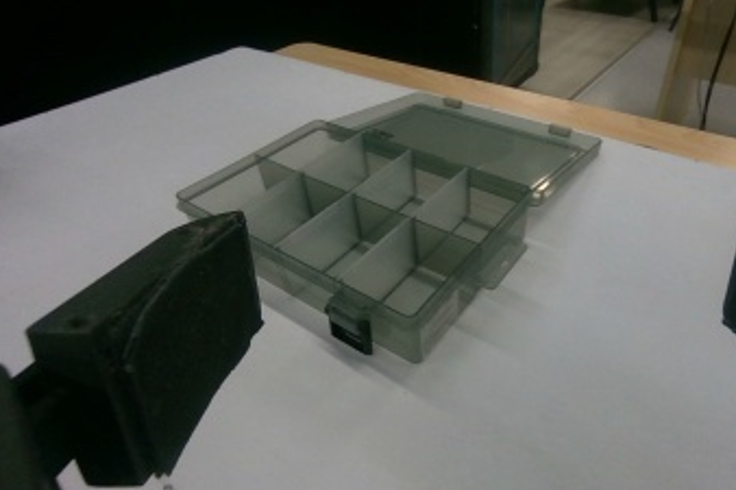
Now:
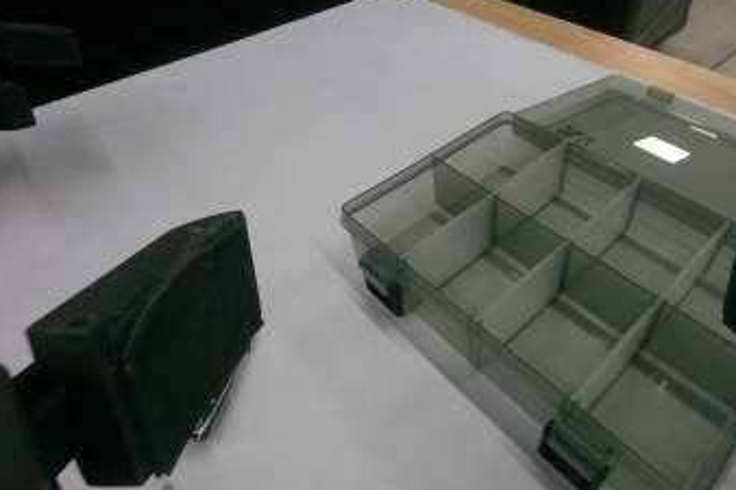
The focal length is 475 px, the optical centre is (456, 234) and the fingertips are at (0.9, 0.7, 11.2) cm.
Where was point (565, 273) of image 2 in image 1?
[358, 223]
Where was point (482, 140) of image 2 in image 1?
[300, 142]
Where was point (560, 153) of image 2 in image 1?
[357, 143]
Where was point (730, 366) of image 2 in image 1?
[458, 255]
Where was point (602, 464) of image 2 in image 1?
[361, 318]
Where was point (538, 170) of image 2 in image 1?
[338, 155]
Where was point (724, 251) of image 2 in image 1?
[474, 193]
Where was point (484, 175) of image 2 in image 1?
[302, 165]
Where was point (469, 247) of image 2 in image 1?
[287, 217]
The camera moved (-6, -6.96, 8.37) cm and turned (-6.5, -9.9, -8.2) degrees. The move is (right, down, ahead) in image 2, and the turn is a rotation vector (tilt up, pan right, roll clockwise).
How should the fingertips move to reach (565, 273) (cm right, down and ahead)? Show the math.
Match in image 1: (358, 223)
Lens distortion: small
With the camera's turn undone = (358, 223) rotated by (6.5, 9.9, 8.2) degrees = (447, 162)
Disparity in x = 447 - 565 = -118 px
Pixels from centre = 447 - 456 = -9 px
Depth = (focal length * move right - pixels from centre * move ahead) / disparity = (475 * (-6) - (-9) * 8.37) / (-118) = (-2850 - (-75.33)) / (-118) = -2774.67 / (-118) = 23.5 cm
Right of the camera = (x - centre x) * depth / focal length = (565 - 456) * 23.5 / 475 = 5.4 cm
Down from the camera = (y - centre y) * depth / focal length = (273 - 234) * 23.5 / 475 = 1.9 cm
From the fingertips = (right, down, depth) - fingertips = (5.4, 1.9, 23.5) - (0.9, 0.7, 11.2) = (4.5, 1.2, 12.3) cm
Would the fingertips close on that exact spot? no
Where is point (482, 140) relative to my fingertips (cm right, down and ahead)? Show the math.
Match in image 1: (300, 142)
Lens distortion: small
With the camera's turn undone = (300, 142) rotated by (6.5, 9.9, 8.2) degrees = (402, 74)
Disparity in x = 402 - 482 = -80 px
Pixels from centre = 402 - 456 = -54 px
Depth = (focal length * move right - pixels from centre * move ahead) / disparity = (475 * (-6) - (-54) * 8.37) / (-80) = (-2850 - (-451.98)) / (-80) = -2398.02 / (-80) = 30.0 cm
Right of the camera = (x - centre x) * depth / focal length = (482 - 456) * 30.0 / 475 = 1.6 cm
Down from the camera = (y - centre y) * depth / focal length = (140 - 234) * 30.0 / 475 = -5.9 cm
From the fingertips = (right, down, depth) - fingertips = (1.6, -5.9, 30.0) - (0.9, 0.7, 11.2) = (0.7, -6.6, 18.8) cm
Would the fingertips close on that exact spot? no
